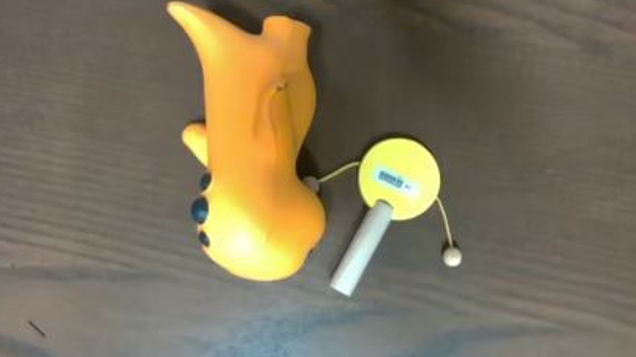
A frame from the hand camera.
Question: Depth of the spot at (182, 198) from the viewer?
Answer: 12.7 in

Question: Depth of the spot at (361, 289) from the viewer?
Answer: 12.3 in

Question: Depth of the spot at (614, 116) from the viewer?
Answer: 12.6 in

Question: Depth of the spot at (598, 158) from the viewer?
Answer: 12.5 in

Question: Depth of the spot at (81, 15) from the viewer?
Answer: 13.4 in

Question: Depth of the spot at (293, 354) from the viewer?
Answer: 12.1 in

